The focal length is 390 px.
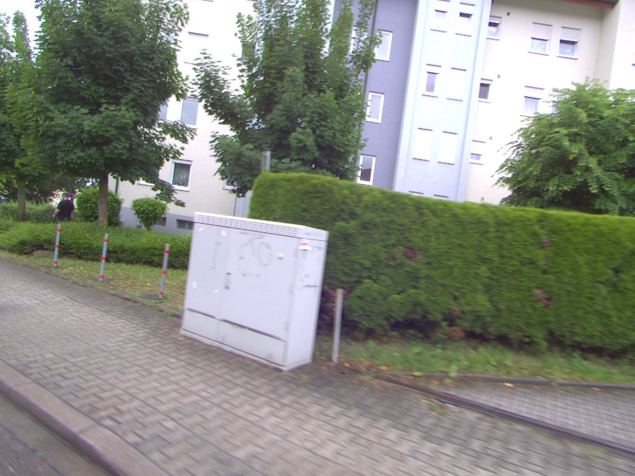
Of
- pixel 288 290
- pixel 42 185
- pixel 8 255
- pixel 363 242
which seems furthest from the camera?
pixel 42 185

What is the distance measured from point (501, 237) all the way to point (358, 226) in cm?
186

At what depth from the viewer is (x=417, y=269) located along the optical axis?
4.71 metres

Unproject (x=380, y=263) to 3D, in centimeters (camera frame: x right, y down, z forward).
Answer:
(78, 30, 475)

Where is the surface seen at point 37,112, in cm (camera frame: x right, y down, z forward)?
(-684, -297, 1008)

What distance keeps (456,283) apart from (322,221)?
1832mm

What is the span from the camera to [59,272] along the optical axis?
8451mm

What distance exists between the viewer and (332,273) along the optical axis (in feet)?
15.7

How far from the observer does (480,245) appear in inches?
189

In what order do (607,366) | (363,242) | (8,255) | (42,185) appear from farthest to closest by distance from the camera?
(42,185), (8,255), (607,366), (363,242)

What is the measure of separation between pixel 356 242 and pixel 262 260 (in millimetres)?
1132

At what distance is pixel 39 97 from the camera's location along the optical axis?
10.2 meters

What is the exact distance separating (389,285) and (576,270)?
2376mm

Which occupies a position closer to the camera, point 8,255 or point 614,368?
point 614,368

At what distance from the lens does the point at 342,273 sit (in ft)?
15.7

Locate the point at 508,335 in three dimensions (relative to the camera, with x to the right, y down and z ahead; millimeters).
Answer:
(2547, 1245, 5039)

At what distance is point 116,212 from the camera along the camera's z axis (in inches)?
628

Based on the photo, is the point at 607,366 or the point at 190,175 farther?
the point at 190,175

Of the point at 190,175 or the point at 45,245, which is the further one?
the point at 190,175

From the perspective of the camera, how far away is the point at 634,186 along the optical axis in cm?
1033

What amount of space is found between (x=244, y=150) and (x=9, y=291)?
17.5 feet

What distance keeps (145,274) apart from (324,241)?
259 inches

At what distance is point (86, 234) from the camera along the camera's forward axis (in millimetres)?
10876
